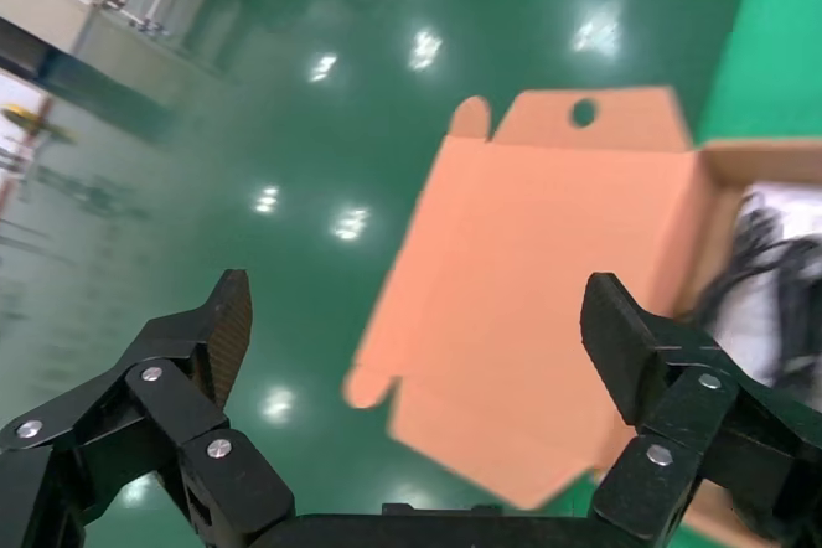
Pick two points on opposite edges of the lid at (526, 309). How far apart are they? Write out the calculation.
Actual size ≈ 34.9 cm
Opposite edges: (460, 475), (615, 90)
Size in the image = √((615 - 460)² + (475 - 90)²) = 415 px
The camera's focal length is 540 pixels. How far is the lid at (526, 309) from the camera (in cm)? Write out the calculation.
Distance = focal length × actual size / size in the image = 540 × 34.9 / 415 = 45.4 cm
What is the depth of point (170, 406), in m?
0.096
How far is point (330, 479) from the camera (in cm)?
53.1
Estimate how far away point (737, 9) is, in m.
0.419
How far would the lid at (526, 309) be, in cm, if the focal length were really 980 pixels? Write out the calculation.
Distance = focal length × actual size / size in the image = 980 × 34.9 / 415 = 82.4 cm
